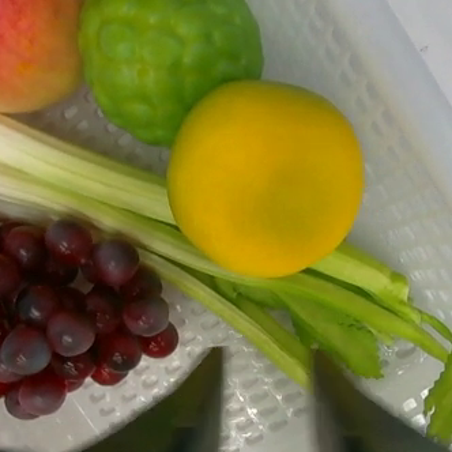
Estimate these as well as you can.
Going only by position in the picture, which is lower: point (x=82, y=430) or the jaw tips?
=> Point (x=82, y=430) is lower in the picture.
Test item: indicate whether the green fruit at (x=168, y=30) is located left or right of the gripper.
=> The answer is left.
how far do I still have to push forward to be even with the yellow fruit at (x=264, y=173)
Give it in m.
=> Looks like 0.072 metres.
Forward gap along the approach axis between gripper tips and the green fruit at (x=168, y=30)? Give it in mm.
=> 119 millimetres along the approach axis.
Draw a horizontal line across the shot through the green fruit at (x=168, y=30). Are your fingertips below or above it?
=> In the shot, the fingertips are below the green fruit at (x=168, y=30).
